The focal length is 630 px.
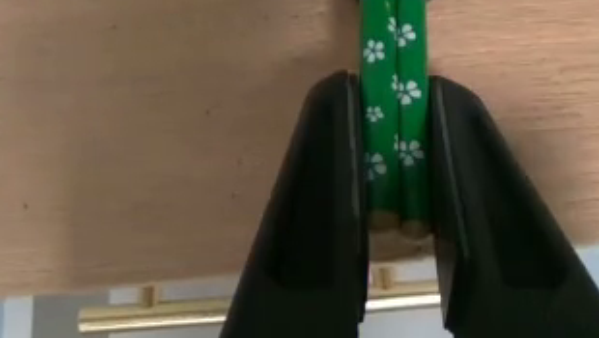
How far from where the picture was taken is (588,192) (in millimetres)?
131

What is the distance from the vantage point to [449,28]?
0.457ft

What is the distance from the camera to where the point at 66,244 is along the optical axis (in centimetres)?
13.1

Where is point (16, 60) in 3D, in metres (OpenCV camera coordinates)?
(-0.065, -0.025, 0.148)

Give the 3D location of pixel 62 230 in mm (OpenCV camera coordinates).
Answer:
(-47, 12, 132)

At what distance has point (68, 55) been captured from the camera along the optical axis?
0.146 metres

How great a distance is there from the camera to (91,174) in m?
0.135

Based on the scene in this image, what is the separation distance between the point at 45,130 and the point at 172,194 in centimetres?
3.1

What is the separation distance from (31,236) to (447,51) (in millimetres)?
96

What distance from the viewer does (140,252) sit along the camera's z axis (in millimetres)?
131

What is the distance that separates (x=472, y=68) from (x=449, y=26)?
1.1cm

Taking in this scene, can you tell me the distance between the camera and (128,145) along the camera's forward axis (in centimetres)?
13.8

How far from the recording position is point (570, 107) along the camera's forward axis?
0.433 ft

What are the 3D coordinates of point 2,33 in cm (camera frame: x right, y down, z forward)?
(-6.9, -3.2, 14.9)

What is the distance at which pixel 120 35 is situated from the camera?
146 millimetres
